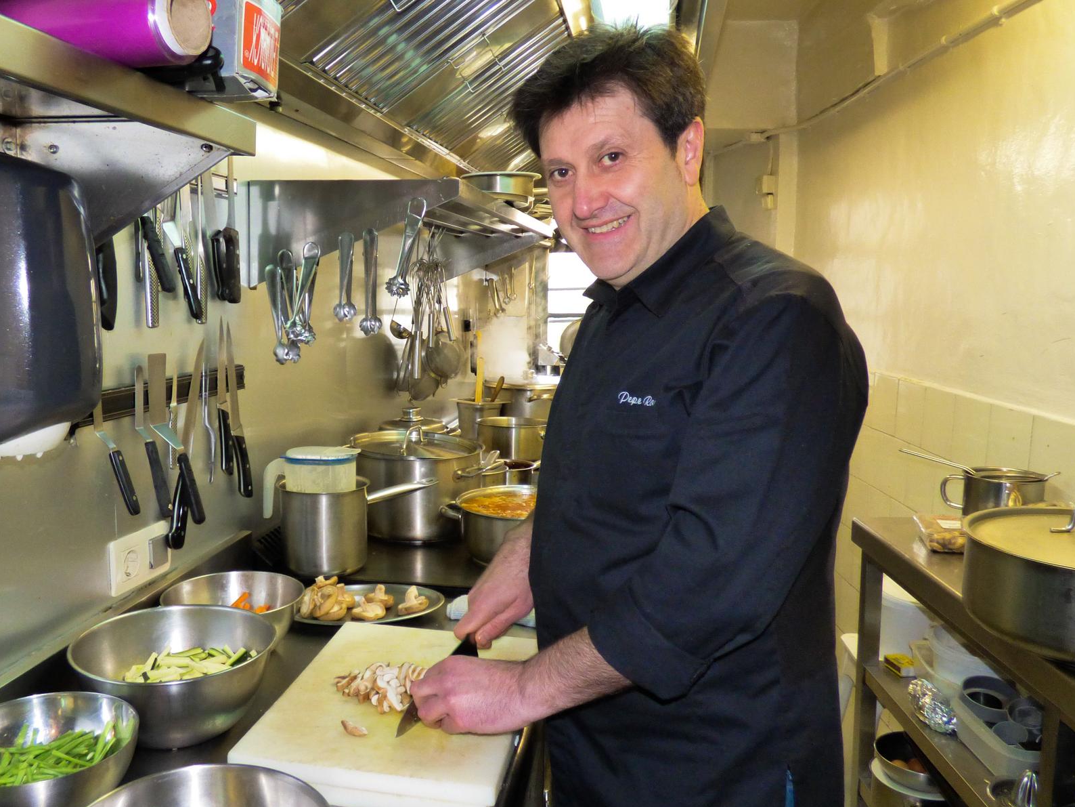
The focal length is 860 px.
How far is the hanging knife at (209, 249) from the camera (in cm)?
169.9
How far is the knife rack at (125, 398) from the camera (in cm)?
143.3
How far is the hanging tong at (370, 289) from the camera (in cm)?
198.6
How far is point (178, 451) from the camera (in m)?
1.512
